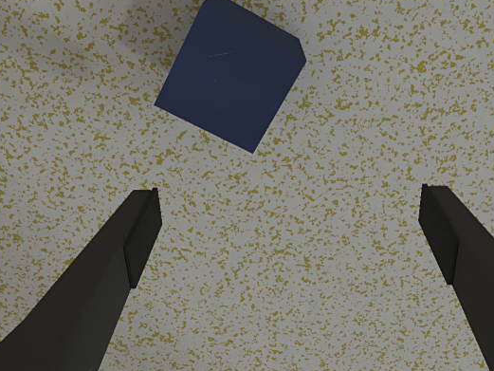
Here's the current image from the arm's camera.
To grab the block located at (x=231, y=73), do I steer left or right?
Left
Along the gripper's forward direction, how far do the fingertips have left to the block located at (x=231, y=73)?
2.7 centimeters
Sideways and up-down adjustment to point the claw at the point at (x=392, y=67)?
3.7 centimeters to the right, 2.0 centimeters up
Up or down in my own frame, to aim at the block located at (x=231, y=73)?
Up
